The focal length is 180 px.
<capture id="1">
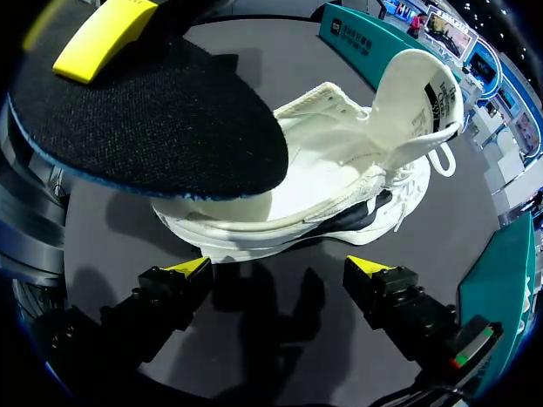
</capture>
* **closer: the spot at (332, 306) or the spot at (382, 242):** The spot at (332, 306).
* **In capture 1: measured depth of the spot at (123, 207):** 17.9 cm.
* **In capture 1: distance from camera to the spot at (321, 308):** 15.6 cm.
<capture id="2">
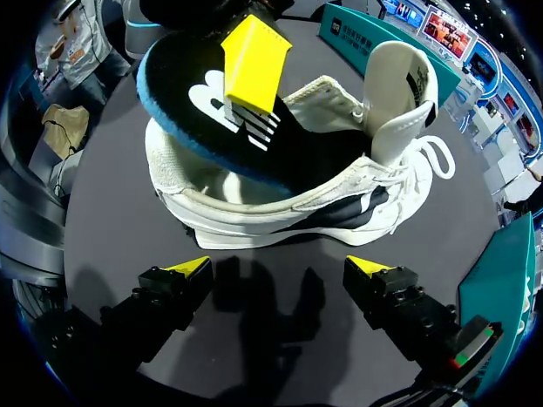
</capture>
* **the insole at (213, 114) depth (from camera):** 5.5 cm.
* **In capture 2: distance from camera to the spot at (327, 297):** 16.1 cm.
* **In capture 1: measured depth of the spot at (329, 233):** 15.6 cm.
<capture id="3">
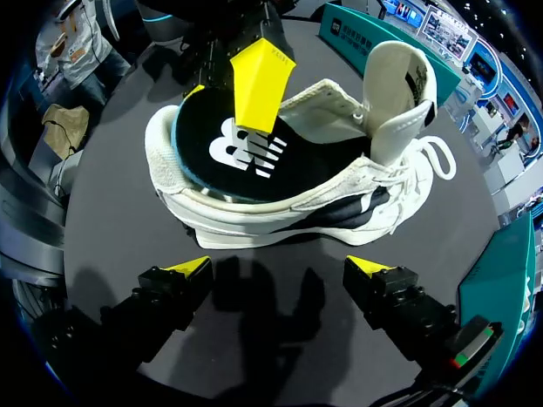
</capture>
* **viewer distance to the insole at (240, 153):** 8.6 cm.
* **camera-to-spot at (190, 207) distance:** 9.8 cm.
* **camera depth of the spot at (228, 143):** 8.1 cm.
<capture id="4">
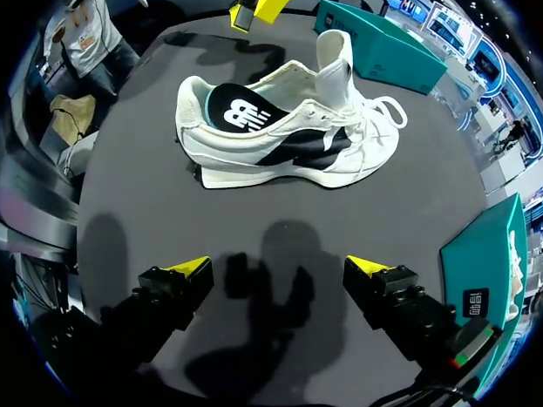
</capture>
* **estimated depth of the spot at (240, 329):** 17.1 cm.
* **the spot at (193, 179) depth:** 22.5 cm.
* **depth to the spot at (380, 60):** 27.0 cm.
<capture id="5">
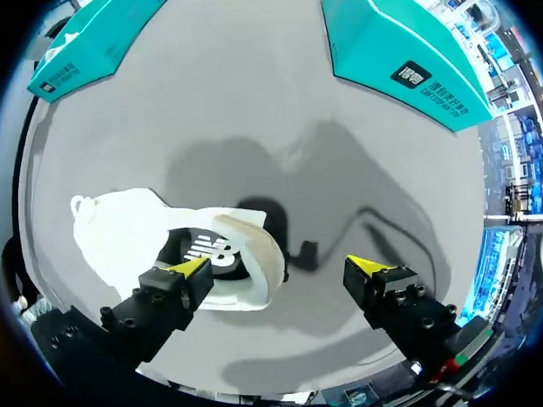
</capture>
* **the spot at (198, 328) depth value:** 21.5 cm.
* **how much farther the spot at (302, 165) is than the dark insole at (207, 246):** 3.3 cm.
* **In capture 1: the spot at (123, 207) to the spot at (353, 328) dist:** 30.0 cm.
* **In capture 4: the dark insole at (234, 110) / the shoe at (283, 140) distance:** 5.7 cm.
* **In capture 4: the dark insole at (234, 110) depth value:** 15.7 cm.
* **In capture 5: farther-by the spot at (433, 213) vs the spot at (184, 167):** 3.8 cm.
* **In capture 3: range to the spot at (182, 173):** 8.9 cm.
